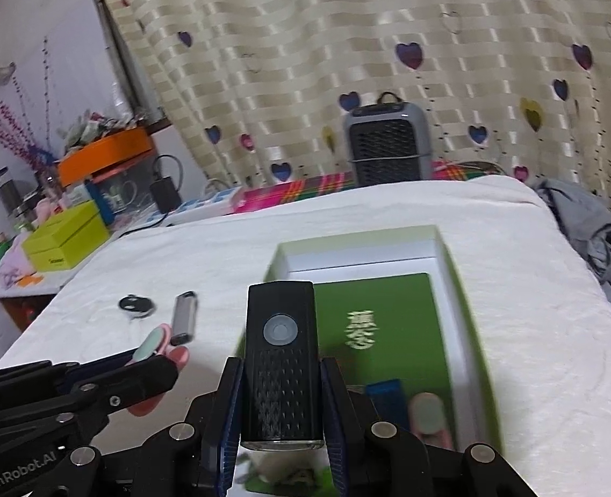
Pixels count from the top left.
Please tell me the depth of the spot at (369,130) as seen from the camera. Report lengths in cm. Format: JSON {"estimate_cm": 41.0}
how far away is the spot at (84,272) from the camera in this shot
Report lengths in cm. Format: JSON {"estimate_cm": 50.3}
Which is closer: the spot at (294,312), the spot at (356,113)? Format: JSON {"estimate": "spot at (294,312)"}
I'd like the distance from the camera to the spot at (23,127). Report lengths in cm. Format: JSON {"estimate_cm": 84.8}
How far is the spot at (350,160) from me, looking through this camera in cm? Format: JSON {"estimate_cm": 45.3}
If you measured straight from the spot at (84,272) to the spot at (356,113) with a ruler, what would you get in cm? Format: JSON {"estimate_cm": 52.5}
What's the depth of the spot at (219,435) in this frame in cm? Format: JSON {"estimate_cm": 7.1}
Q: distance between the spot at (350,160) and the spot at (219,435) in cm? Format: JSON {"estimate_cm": 42.7}
